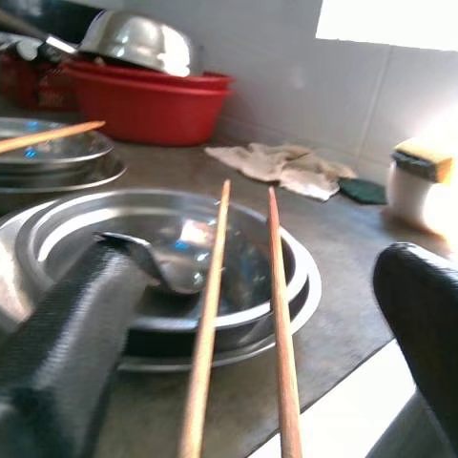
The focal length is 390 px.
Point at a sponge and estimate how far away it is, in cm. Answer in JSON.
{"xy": [426, 161], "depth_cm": 39.2}
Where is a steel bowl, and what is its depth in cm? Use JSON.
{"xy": [124, 35], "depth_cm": 58.7}
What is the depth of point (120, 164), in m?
0.36
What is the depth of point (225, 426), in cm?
15.9
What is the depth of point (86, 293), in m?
0.07
